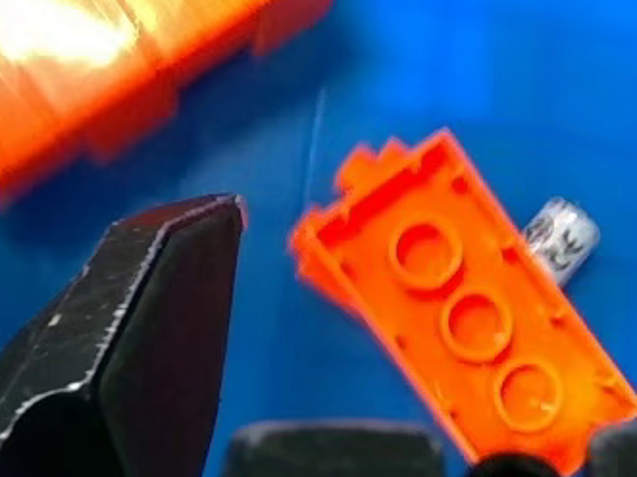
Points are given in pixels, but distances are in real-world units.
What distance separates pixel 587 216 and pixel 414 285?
0.158 feet

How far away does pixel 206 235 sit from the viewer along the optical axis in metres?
0.090

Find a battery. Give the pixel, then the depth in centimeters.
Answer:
(562, 237), 14.0 centimeters

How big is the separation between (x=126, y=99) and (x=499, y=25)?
7.6cm

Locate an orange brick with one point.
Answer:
(468, 327)

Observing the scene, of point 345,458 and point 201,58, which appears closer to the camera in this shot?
point 345,458

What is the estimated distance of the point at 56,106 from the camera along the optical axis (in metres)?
0.118

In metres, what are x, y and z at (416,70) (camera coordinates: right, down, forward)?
(0.020, -0.034, 0.150)

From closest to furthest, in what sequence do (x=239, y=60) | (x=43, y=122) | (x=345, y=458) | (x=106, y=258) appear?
(x=345, y=458) < (x=106, y=258) < (x=43, y=122) < (x=239, y=60)

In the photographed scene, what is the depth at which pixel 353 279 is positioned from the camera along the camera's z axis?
12.8 centimetres

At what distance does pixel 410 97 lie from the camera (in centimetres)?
14.9

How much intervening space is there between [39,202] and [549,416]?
95 mm

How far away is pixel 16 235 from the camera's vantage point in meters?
0.140

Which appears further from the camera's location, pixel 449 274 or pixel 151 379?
pixel 449 274

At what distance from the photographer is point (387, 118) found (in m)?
0.148

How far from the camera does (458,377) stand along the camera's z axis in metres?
0.122

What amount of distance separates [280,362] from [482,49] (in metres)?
0.074

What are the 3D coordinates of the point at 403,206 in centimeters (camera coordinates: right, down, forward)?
(1.5, -0.6, 13.1)

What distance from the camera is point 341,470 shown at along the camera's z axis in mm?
53
